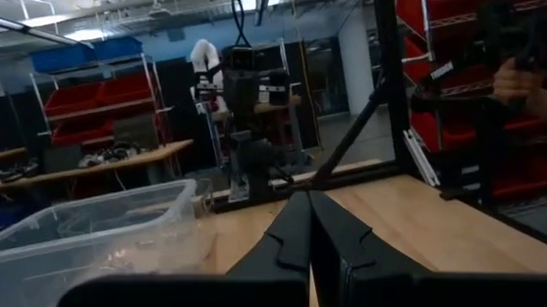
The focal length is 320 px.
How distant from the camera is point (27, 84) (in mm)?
3509

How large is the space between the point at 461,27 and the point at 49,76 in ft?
12.304

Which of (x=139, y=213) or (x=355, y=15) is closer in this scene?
(x=139, y=213)

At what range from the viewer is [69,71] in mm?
3269

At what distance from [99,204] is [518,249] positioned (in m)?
0.603

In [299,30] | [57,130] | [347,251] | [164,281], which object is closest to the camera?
[164,281]

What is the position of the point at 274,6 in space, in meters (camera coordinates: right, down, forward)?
(0.014, -1.999, 4.291)

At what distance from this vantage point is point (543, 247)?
1.371 feet

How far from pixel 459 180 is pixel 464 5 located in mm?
1163

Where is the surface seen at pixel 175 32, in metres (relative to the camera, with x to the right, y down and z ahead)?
(-1.241, -1.528, 4.000)

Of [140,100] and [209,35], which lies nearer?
[140,100]

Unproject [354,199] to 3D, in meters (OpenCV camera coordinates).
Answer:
(0.177, 0.101, 0.698)

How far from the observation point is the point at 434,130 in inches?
66.31

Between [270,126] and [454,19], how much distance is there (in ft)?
7.287

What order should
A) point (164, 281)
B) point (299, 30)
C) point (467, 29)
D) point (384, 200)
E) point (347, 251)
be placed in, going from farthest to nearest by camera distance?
1. point (299, 30)
2. point (467, 29)
3. point (384, 200)
4. point (347, 251)
5. point (164, 281)

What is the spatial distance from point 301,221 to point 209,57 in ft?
9.323

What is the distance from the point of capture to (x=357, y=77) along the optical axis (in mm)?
4468

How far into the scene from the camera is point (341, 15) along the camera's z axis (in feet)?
14.445

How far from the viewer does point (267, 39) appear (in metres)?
4.326

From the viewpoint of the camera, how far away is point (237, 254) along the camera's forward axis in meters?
0.558

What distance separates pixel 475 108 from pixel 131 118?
299.2 cm

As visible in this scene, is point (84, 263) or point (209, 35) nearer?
point (84, 263)

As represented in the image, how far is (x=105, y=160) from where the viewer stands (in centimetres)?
250.0
